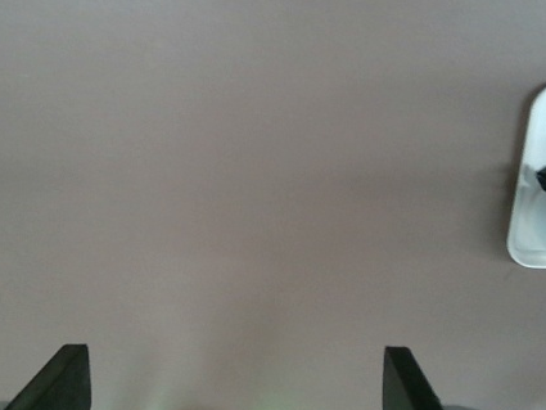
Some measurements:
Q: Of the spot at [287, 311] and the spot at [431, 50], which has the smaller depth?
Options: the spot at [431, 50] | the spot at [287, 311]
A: the spot at [431, 50]
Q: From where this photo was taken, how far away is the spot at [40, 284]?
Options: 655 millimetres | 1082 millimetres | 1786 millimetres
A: 655 millimetres
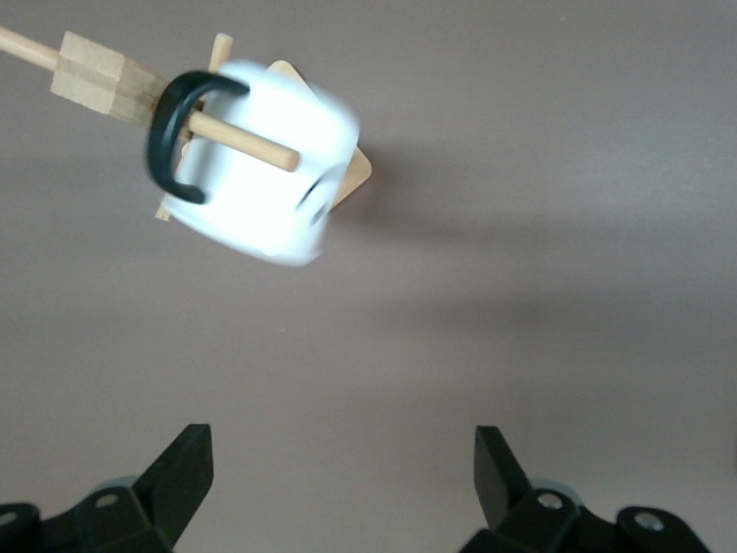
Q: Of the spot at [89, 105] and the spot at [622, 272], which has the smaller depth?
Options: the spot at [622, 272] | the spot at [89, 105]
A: the spot at [89, 105]
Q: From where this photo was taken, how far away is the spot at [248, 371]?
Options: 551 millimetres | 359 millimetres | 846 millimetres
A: 551 millimetres
